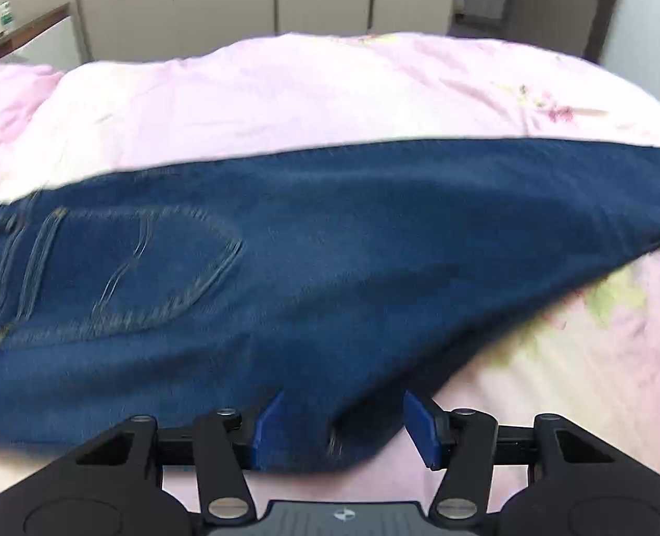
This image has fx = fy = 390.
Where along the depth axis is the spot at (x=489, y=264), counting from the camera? Estimated at 26.1 centimetres.
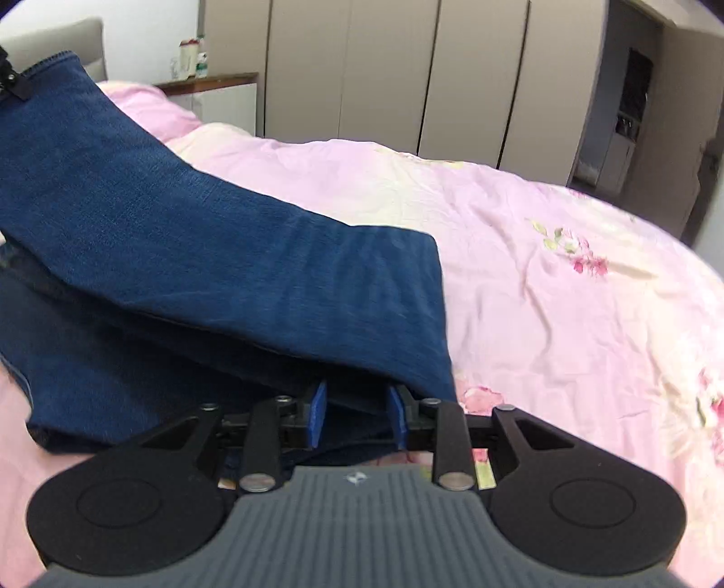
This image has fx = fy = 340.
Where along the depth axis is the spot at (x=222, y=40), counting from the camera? Estimated at 134.5 centimetres.
